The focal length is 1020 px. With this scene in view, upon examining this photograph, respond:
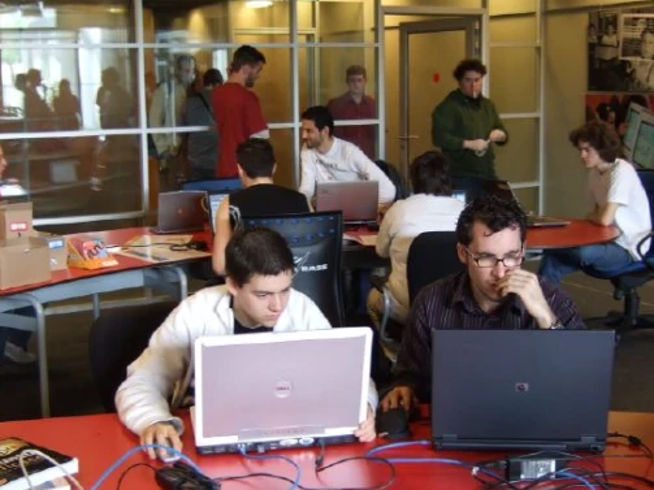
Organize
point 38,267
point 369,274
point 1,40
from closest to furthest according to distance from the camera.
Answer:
point 38,267
point 369,274
point 1,40

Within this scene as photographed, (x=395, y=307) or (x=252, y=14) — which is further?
(x=252, y=14)

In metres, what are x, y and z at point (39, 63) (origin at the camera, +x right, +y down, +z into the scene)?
(-1.96, -1.24, 6.87)

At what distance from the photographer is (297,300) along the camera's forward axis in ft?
9.39

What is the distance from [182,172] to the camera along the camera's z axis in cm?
743

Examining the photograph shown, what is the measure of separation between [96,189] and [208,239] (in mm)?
2011

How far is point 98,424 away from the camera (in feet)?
8.45

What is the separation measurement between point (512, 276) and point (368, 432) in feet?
2.02

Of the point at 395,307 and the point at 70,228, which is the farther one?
the point at 70,228

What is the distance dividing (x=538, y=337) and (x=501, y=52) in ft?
23.0

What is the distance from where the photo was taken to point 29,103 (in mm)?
6878

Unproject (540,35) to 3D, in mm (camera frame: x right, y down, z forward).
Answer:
(1827, -1794, 8715)

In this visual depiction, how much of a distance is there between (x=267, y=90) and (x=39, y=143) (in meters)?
1.77

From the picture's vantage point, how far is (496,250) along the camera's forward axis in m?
2.83

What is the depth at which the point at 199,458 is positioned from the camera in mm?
2332

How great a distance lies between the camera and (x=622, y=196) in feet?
18.9

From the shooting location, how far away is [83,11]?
22.8ft

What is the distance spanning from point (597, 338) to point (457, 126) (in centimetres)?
549

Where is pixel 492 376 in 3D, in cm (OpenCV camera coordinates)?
(36, 28, 221)

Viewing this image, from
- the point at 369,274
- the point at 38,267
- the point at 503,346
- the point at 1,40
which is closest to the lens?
the point at 503,346

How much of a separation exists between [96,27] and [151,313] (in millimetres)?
4527

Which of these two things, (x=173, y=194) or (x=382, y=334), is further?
(x=173, y=194)

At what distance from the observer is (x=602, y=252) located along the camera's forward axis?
5.80m
